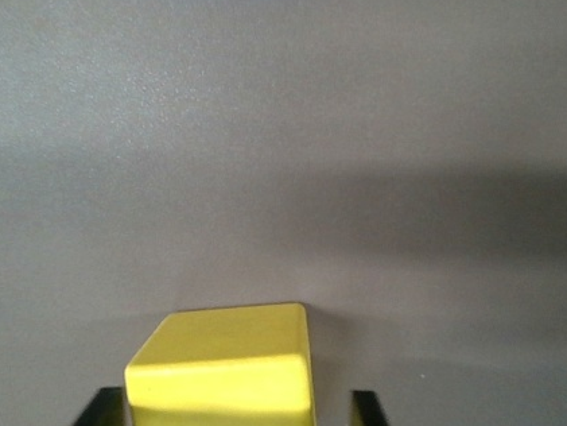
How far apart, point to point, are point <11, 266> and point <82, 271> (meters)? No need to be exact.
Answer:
0.03 metres
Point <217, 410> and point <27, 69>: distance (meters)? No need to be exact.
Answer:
0.13 metres
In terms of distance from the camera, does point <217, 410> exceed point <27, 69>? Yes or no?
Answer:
No
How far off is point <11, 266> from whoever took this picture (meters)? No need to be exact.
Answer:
0.18 metres
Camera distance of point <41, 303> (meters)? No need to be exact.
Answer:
0.19 metres
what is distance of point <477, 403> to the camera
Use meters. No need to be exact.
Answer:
0.19 metres
